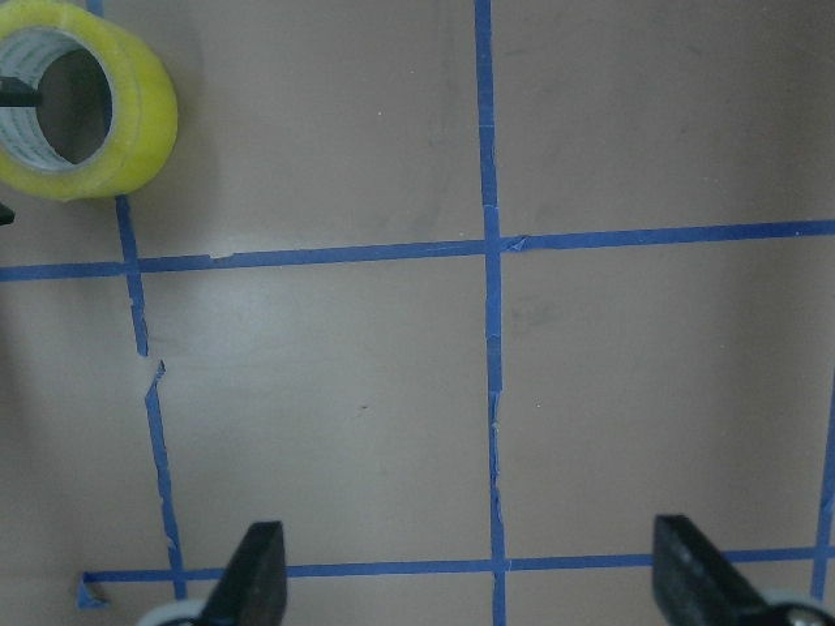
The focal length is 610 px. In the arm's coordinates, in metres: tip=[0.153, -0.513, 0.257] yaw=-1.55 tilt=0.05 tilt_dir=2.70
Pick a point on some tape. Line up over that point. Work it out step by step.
Tape: at (39, 29)
Spot straight below the gripper: (448, 344)
Gap right in the picture ≈ -0.230 m
Gap up in the picture ≈ 0.196 m
Picture right, in the arm's axes = (cos(yaw), sin(yaw)) = (cos(-1.55), sin(-1.55)) = (0.021, -1.000)
Picture up, in the arm's axes = (-sin(yaw), cos(yaw)) = (1.000, 0.021)
Move = gap right × picture right + gap up × picture up = -0.230 × (0.021, -1.000) + 0.196 × (1.000, 0.021) = (0.191, 0.234) m
New position = tip + move = (0.153, -0.513) + (0.191, 0.234) = (0.344, -0.279) m
Distance to move = √(0.191² + 0.234²) = 0.302 m
Lined up before moving (within 0.02 m)? 0.302 ≥ 0.02, so no
